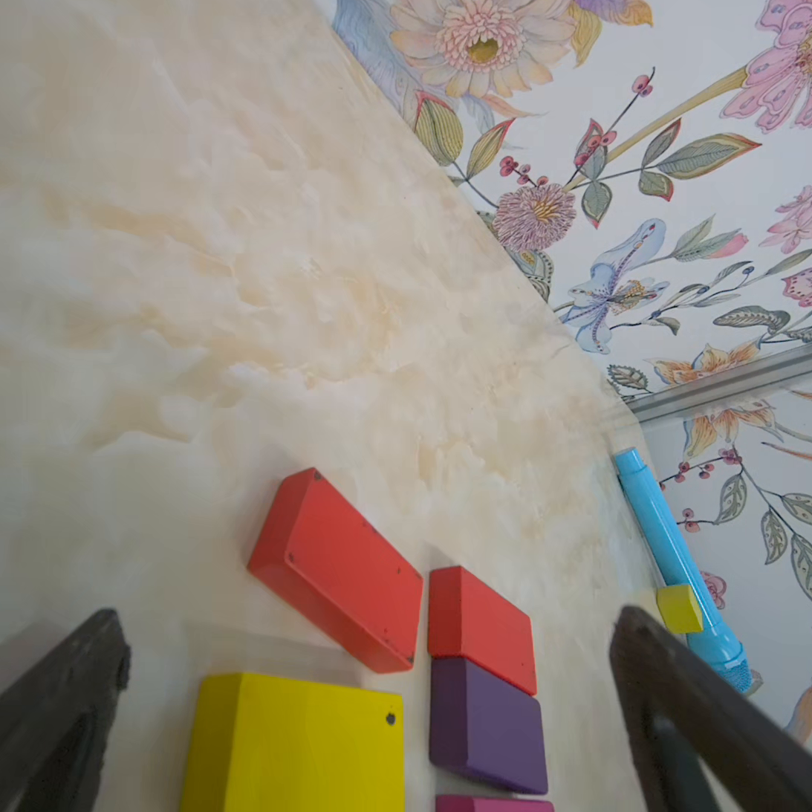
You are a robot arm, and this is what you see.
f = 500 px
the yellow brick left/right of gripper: Left
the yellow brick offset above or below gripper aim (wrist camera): Down: 3.7 centimeters
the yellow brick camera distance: 11.3 centimeters
